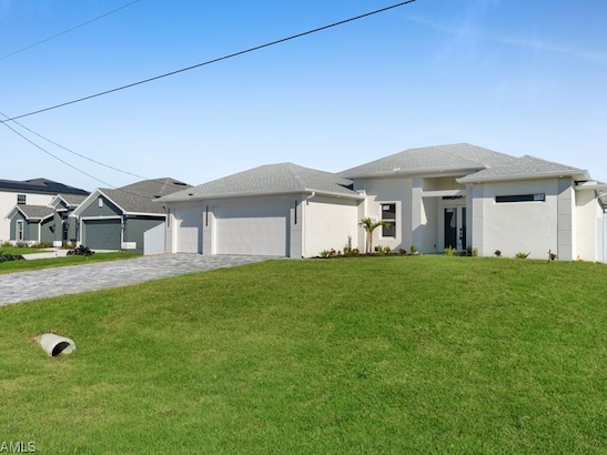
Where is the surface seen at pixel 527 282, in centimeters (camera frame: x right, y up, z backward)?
(583, -143, -1132)

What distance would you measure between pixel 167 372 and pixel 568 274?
11782 mm

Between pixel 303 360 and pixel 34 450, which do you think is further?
pixel 303 360

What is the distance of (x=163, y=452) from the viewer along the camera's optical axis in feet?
15.0

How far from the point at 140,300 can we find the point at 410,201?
45.3ft

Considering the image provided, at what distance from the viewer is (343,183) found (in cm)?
2485

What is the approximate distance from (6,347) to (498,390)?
912cm

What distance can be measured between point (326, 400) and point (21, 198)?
5077cm

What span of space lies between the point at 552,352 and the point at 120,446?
21.1ft

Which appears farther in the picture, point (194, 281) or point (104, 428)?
point (194, 281)

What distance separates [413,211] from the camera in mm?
20985

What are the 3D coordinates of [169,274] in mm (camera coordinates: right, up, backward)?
(-5032, -1772, -16734)

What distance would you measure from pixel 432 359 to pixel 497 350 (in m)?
1.15

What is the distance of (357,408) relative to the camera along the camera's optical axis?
5.49 metres

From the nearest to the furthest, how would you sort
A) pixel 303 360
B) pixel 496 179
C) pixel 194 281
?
pixel 303 360 → pixel 194 281 → pixel 496 179

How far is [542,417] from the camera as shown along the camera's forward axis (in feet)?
16.8

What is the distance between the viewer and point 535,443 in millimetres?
4570

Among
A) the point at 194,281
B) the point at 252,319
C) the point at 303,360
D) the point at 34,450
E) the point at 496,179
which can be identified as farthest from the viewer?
the point at 496,179

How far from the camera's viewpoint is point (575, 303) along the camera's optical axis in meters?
9.78

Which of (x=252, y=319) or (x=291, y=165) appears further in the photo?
(x=291, y=165)

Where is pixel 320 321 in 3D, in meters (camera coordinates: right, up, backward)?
(0.35, -1.92, -9.02)

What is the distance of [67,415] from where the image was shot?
18.5ft
